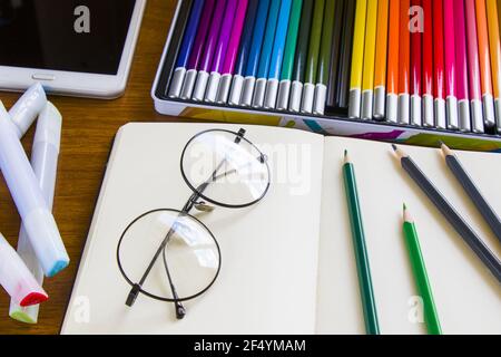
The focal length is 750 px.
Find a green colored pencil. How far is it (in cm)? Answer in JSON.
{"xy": [361, 249], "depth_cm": 44.4}
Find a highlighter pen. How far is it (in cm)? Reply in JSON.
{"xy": [47, 185], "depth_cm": 46.0}
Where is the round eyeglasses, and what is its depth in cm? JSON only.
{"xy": [182, 234], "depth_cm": 45.6}
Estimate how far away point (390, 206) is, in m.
0.47
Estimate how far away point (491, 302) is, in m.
0.44
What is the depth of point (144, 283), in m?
0.43
